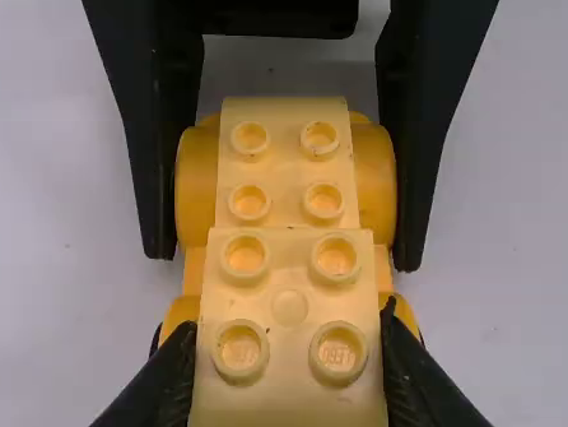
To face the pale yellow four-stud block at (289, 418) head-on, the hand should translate 0.0 centimetres left and 0.1 centimetres down.
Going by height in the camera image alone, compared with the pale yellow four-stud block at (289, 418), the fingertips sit higher.
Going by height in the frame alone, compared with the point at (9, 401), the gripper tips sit higher.
